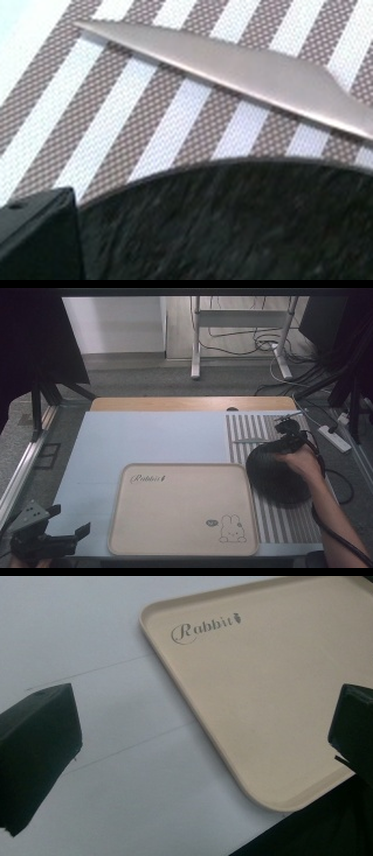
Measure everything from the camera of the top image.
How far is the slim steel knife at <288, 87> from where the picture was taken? 165 millimetres
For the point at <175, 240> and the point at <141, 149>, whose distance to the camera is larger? The point at <141, 149>
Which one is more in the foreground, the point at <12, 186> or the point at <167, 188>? The point at <167, 188>
